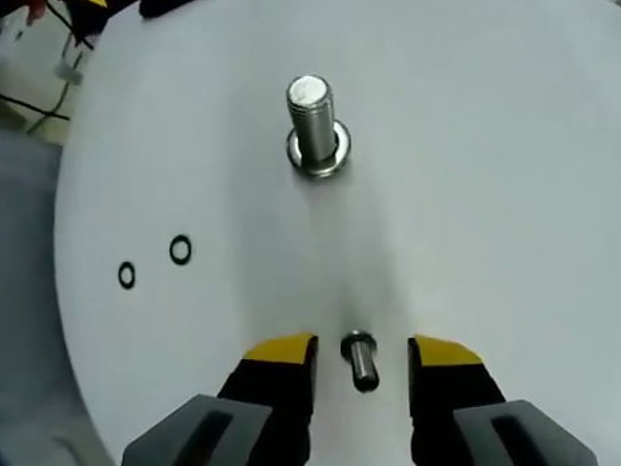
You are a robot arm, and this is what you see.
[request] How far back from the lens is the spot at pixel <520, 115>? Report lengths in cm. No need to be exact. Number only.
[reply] 16
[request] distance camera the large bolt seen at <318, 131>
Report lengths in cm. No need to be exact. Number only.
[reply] 12
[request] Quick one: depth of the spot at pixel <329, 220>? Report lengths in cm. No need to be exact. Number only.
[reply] 16
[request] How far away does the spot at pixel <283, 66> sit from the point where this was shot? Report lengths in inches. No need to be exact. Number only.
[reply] 7
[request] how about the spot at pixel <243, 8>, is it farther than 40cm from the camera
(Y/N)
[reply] N
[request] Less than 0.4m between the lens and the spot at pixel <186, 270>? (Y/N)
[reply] Y
